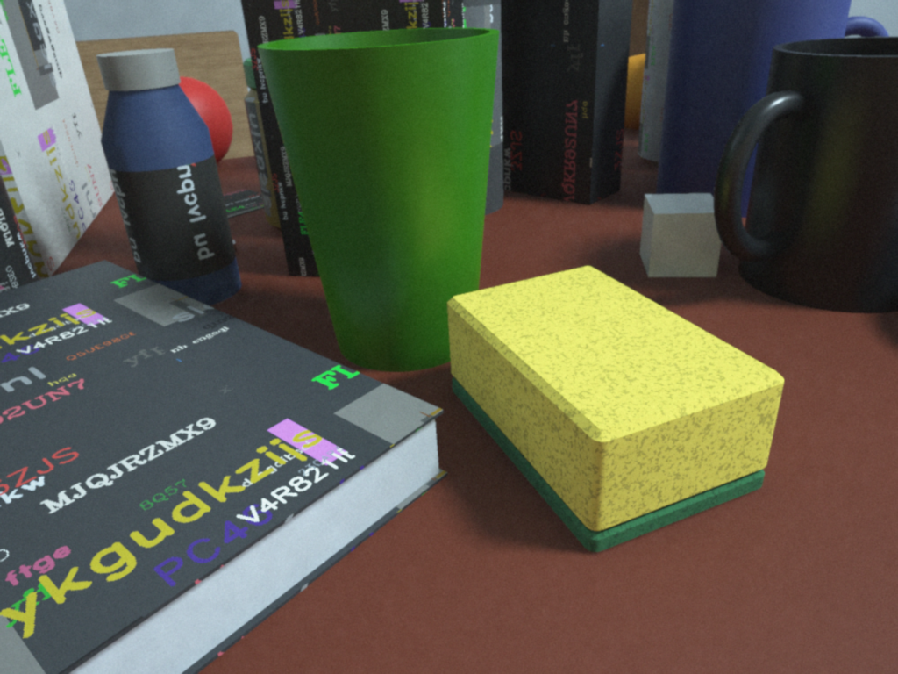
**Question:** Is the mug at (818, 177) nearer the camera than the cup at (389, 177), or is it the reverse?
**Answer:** the cup

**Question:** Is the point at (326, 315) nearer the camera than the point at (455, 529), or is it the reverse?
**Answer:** the point at (455, 529)

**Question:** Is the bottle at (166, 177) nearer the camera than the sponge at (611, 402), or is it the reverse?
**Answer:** the sponge

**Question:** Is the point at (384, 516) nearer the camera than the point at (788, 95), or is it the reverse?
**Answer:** the point at (384, 516)

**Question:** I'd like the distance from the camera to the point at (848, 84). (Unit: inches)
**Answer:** 9.5 in

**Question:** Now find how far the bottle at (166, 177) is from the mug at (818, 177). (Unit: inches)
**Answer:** 10.3 in

